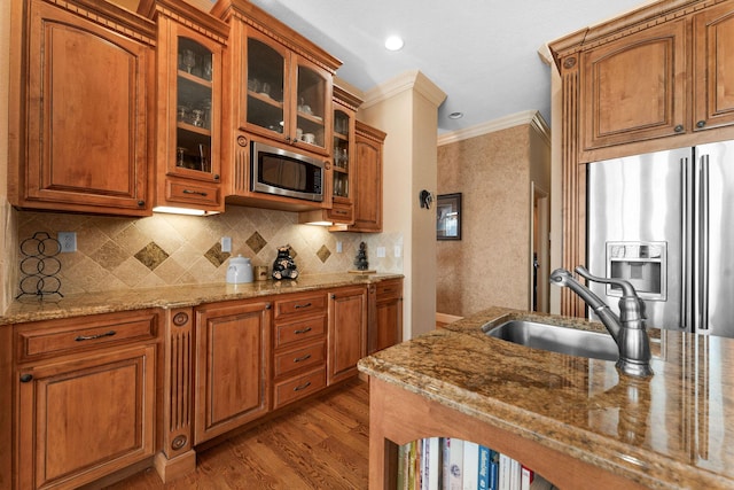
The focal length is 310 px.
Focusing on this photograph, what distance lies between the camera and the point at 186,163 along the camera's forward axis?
1851 millimetres

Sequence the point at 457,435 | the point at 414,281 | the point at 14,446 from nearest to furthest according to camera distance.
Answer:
the point at 457,435, the point at 14,446, the point at 414,281

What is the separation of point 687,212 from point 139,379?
294 cm

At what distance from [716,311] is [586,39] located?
1.74 metres

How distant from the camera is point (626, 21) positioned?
183 cm

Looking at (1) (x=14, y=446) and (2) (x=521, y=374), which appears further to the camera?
(1) (x=14, y=446)

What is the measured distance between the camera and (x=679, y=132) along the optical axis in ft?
5.53

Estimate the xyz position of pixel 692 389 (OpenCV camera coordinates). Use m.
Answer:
(0.65, 0.29, 0.61)

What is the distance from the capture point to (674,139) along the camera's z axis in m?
1.71

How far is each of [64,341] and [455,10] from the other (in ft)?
9.90

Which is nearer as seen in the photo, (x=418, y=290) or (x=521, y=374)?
(x=521, y=374)

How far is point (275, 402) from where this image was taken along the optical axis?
2020mm

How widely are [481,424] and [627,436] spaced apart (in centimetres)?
23

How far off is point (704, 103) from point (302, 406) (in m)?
3.07

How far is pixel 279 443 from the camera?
186cm

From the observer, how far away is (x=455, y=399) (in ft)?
1.96

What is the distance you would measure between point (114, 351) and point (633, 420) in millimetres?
1867

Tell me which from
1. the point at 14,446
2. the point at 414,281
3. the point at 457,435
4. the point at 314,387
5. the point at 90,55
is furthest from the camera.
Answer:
the point at 414,281

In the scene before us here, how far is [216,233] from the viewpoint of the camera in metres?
2.30

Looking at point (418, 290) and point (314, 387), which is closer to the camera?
point (314, 387)

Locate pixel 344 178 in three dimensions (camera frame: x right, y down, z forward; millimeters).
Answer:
(-210, -624, 2873)

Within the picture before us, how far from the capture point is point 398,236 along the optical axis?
10.4ft

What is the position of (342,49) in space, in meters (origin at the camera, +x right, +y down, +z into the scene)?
(-0.22, -1.72, 2.69)
